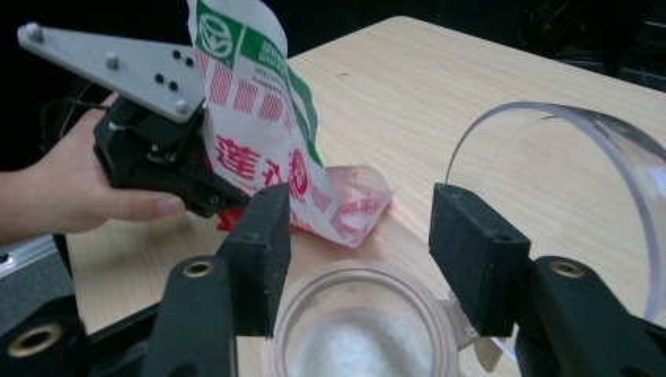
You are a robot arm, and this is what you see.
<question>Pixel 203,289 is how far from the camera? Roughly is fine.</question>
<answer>approx. 6 centimetres</answer>
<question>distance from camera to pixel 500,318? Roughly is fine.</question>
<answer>approx. 7 centimetres</answer>
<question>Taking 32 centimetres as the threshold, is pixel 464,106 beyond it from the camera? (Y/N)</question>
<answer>Y</answer>
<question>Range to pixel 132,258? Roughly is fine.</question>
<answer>approx. 30 centimetres</answer>
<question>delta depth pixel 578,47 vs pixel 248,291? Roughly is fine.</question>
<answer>approx. 153 centimetres</answer>
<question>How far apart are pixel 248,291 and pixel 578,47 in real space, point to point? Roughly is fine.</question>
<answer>approx. 206 centimetres</answer>
